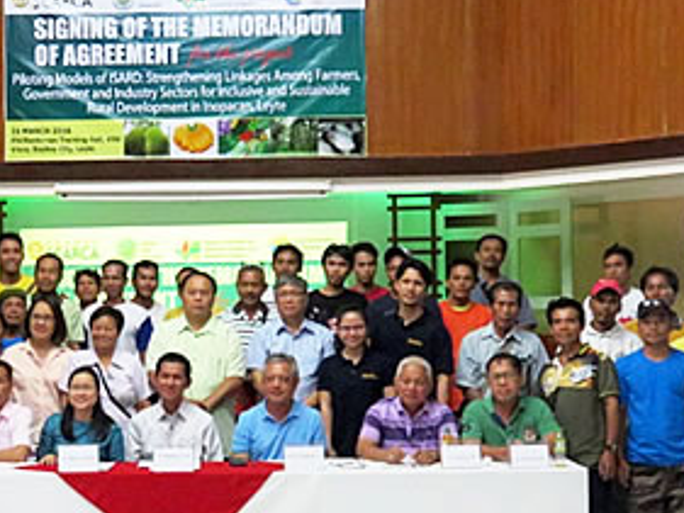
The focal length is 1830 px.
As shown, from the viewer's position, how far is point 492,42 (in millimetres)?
13406

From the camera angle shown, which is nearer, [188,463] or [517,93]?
[188,463]

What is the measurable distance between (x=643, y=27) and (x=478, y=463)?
5.44 m

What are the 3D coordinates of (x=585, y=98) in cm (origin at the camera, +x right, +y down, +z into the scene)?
(166, -109, 1271)

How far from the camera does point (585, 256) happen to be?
46.3 feet

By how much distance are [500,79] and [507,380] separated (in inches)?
217

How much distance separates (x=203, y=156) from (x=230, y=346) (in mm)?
3976

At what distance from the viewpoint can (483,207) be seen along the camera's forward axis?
14274 millimetres

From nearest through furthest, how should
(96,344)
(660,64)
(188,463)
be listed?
(188,463) → (96,344) → (660,64)

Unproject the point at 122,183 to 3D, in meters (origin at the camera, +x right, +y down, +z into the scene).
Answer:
(-1.57, -0.52, 13.03)

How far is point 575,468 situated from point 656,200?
667cm

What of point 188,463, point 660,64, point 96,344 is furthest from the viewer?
point 660,64

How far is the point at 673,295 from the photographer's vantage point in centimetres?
1015

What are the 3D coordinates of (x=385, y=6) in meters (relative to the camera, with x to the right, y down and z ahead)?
(0.31, -1.81, 13.22)

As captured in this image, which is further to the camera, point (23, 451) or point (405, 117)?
point (405, 117)

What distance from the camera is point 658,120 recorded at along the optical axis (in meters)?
12.2

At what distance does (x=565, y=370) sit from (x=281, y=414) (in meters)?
1.50

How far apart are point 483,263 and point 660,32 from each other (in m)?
2.22

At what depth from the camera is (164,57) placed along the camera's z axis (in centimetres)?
1289

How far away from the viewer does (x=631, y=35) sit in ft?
40.5

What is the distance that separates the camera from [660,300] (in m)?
9.98

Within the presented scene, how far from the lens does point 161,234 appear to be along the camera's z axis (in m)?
14.1
